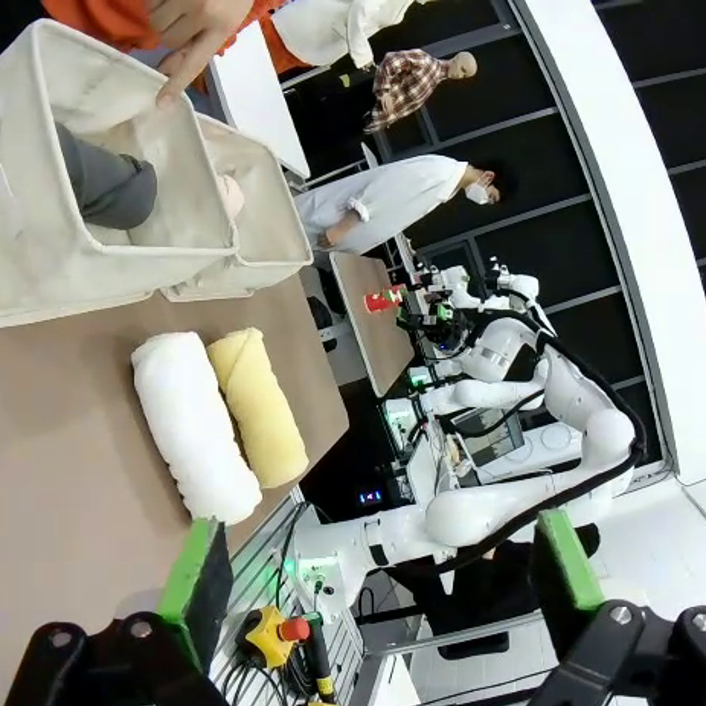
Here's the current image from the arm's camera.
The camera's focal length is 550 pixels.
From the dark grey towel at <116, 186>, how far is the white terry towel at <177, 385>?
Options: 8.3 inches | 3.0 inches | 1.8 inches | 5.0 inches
8.3 inches
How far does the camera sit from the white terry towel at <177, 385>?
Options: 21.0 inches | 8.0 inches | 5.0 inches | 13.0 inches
21.0 inches
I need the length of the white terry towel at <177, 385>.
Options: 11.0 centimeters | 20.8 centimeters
20.8 centimeters
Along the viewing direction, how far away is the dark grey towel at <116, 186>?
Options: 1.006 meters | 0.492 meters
0.492 meters
